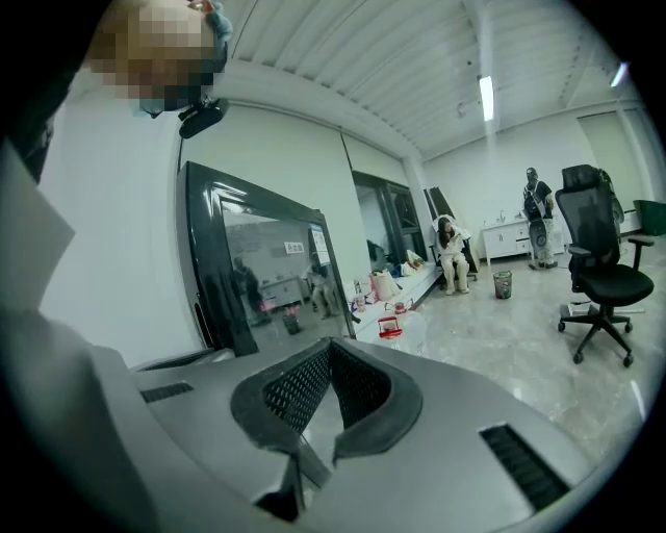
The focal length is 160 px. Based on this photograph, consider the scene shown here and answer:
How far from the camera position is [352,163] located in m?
1.84

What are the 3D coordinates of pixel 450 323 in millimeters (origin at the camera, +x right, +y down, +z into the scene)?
(1173, 605, 1322)

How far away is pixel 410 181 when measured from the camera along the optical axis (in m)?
2.87

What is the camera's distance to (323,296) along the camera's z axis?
17.13 inches

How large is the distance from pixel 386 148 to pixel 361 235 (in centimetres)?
205.5

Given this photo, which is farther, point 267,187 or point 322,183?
point 322,183

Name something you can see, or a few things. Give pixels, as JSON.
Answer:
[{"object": "black office chair", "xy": [598, 265]}]

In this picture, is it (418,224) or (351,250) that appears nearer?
(351,250)

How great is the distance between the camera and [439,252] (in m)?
2.27

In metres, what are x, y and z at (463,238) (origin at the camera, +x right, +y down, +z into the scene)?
(1.921, -0.363, 1.931)

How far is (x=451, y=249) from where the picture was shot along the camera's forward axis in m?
2.00

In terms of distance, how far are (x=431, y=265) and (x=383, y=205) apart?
1.31 m

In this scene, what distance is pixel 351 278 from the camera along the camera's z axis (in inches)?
61.27

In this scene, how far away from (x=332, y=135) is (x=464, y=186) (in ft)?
10.12

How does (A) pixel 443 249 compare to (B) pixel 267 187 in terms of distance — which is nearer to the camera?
(B) pixel 267 187

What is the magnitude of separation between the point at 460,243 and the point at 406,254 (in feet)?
2.81

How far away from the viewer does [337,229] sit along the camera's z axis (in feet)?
5.00

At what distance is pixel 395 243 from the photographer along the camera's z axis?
2434mm
